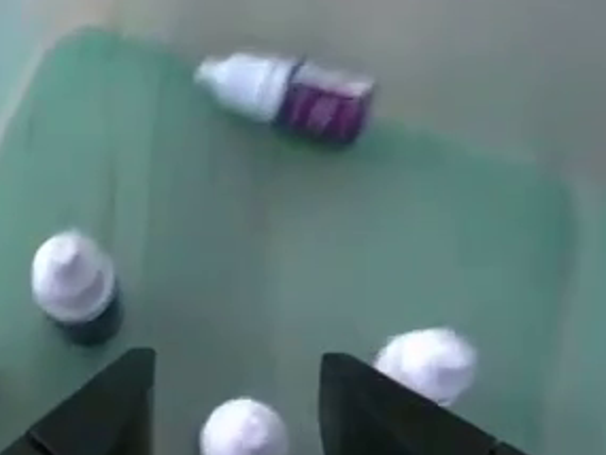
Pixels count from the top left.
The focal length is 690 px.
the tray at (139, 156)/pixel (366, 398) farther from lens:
tray at (139, 156)
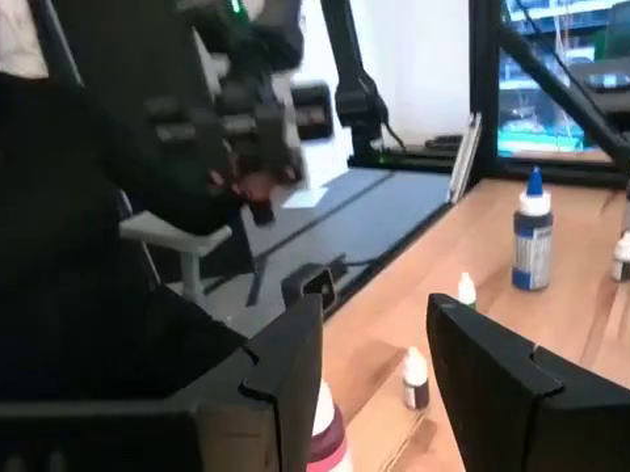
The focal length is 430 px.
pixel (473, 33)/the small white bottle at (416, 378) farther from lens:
pixel (473, 33)
